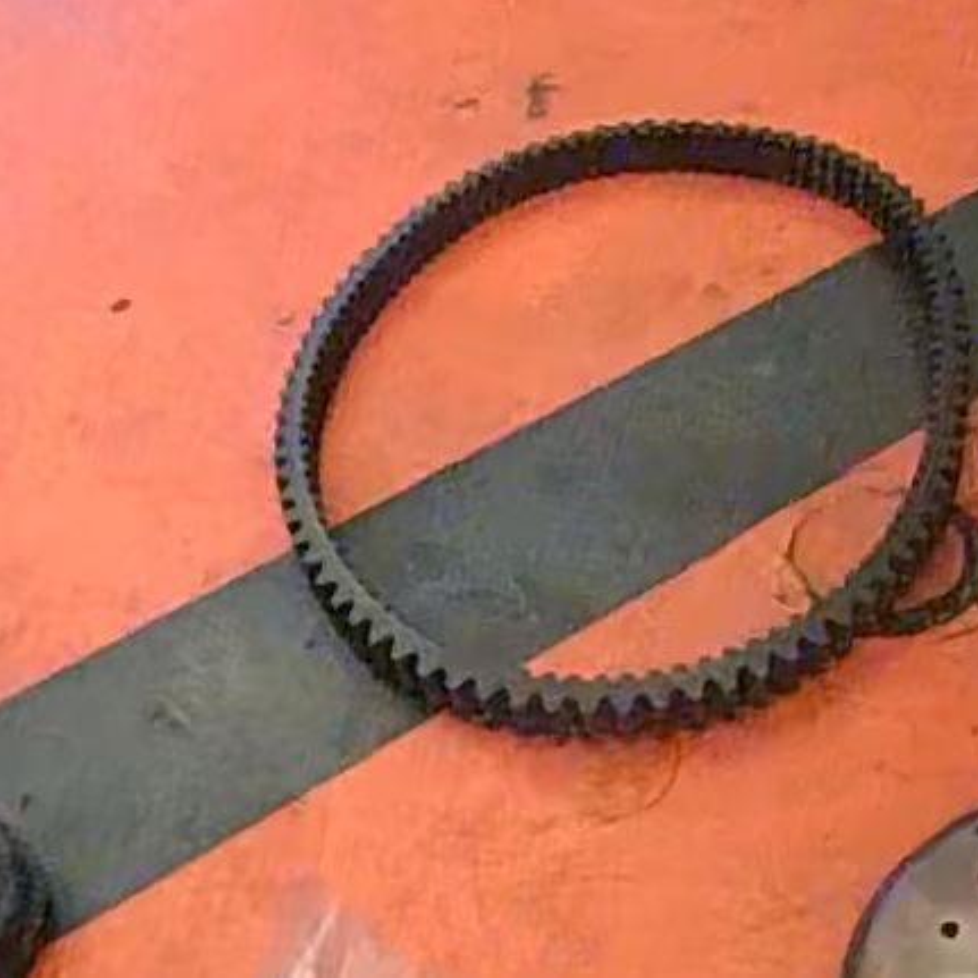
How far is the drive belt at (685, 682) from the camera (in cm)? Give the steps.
Opposite edges: (273, 427), (968, 427)
Actual size ≈ 29.3 cm
Size in the image = 968 - 273 = 695 px
Focal length ≈ 1380 px
Distance from the camera = focal length × actual size / size in the image = 1380 × 29.3 / 695 = 58.2 cm
